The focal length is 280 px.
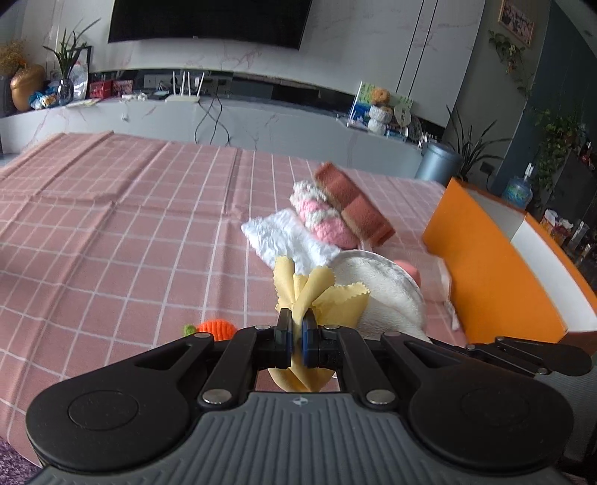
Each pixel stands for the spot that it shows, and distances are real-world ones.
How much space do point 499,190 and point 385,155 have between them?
135.6cm

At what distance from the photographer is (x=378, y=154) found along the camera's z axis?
1551 mm

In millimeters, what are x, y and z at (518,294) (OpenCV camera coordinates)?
(214, 45, 211)

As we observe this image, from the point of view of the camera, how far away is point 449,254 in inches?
13.92

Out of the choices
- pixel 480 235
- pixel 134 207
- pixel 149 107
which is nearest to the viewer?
pixel 480 235

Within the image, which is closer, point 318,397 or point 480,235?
point 318,397

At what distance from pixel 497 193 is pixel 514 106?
82.5cm

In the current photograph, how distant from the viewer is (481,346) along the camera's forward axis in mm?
168

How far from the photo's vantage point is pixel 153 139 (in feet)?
1.692

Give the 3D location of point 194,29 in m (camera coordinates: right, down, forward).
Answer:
(-0.588, -1.208, 1.090)

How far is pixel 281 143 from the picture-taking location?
1.457 metres

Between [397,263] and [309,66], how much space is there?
1.559 meters

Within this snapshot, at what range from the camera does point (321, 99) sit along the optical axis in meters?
1.542

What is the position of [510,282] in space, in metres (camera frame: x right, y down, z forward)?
(0.214, 0.034, 0.226)

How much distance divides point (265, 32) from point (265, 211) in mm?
1375

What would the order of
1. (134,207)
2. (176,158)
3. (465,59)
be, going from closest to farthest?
(134,207), (176,158), (465,59)

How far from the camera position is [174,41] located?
1.174m

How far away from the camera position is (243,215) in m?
0.365

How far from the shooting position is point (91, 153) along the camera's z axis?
419mm

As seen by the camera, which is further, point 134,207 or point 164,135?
point 164,135

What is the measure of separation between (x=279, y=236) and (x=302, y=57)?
59.99 inches

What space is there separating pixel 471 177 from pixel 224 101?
195.9 cm
